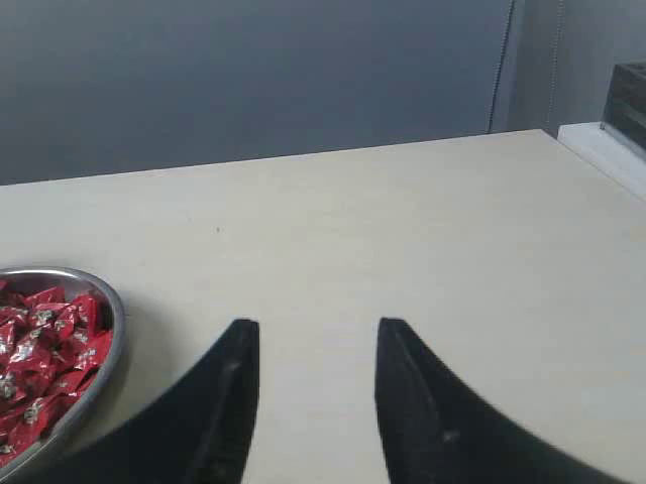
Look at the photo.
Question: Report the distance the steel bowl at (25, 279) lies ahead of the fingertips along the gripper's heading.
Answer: 28 cm.

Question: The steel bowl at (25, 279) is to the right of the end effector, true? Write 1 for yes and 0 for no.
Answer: 0

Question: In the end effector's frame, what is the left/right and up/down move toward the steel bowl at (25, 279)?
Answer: Left by 25 cm and down by 12 cm.

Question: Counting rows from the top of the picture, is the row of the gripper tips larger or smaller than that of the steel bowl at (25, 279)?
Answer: Larger.

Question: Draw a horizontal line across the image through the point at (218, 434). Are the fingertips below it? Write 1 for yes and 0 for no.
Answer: 0.

